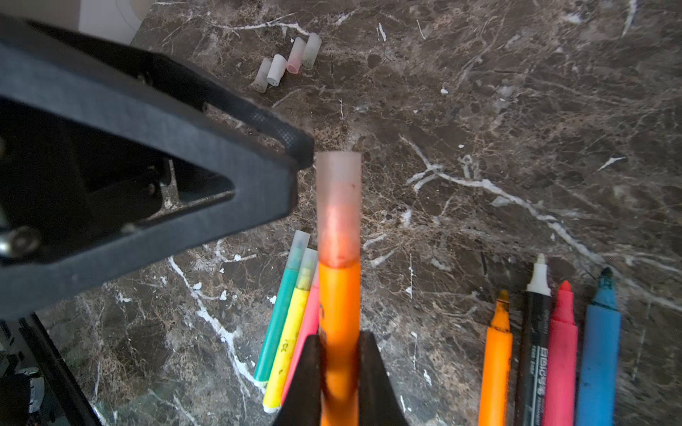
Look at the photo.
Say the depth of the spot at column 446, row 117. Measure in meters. 0.224 m
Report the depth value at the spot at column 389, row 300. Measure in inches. 8.0 in
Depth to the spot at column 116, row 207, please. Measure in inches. 3.7 in
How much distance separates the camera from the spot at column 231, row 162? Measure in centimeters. 6.1 cm
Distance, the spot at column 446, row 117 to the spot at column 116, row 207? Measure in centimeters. 24.2 cm
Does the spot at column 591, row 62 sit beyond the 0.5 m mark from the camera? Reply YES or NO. NO
